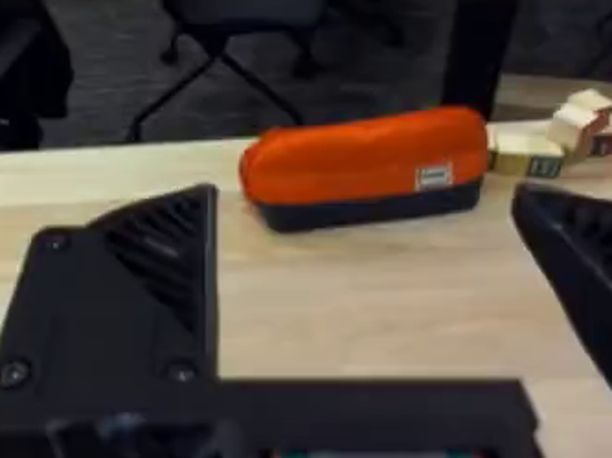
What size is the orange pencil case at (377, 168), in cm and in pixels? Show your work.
Actual span ≈ 23.0 cm
Edge pixels: (243, 186), (486, 155)
Span in pixels = √((486 - 243)² + (186 - 155)²) = 245 px
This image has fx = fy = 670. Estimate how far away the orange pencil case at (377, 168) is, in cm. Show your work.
Depth = focal length · actual span / span in pixels = 670 · 23.0 / 245 = 62.9 cm
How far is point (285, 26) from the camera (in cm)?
174.3
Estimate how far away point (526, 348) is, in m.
0.526
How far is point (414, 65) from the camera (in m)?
2.306
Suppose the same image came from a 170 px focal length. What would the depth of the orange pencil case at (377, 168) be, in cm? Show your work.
Depth = focal length · actual span / span in pixels = 170 · 23.0 / 245 = 16.0 cm
